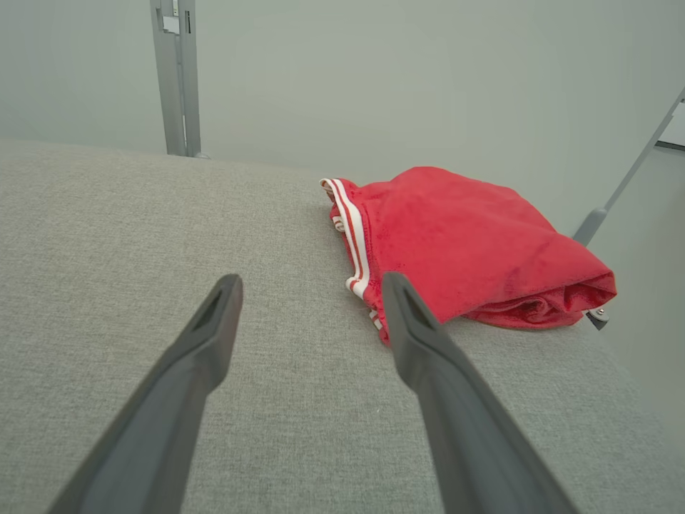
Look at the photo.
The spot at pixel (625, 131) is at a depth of eight hundred one millimetres.
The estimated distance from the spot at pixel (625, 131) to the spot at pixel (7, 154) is one thousand eighty-five millimetres.
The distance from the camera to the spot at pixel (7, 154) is three hundred thirty-three millimetres.
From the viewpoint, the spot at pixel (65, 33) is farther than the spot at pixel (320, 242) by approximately two hundred one millimetres.
